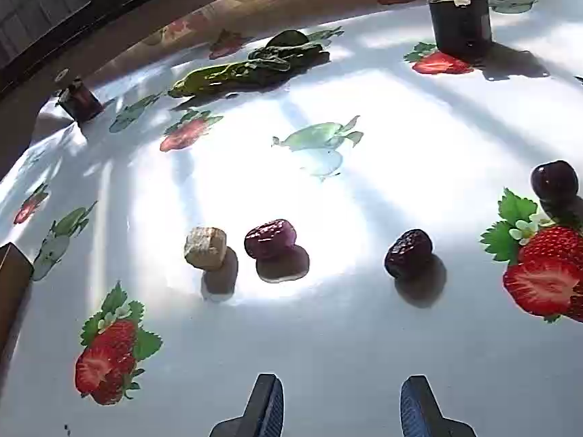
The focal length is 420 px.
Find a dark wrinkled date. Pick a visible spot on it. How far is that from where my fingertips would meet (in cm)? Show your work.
Where the fingertips would meet: at (341, 392), depth ≈ 12.9 cm
Dark wrinkled date: at (270, 239), depth ≈ 23.4 cm
Ahead = object depth - fingertip depth = 23.4 - 12.9 = 10.5 cm
Right of the fingertips ≈ -3.9 cm
Down from the fingertips ≈ -5.8 cm
Straight-line distance = √(ahead² + right² + down²) = √(10.5² + (-3.9)² + (-5.8)²) = 12.6 cm
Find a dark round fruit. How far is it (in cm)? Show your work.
Pixel: (410, 254)
Edge pixels: (390, 274), (428, 236)
Apparent size = √((428 - 390)² + (274 - 236)²) = 54 px
True size ≈ 2.7 cm
Distance from the camera = focal length × true size / apparent size = 420 × 2.7 / 54 = 21.0 cm
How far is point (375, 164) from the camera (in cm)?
27.4
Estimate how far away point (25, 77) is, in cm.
109.8
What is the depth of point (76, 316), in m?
0.270
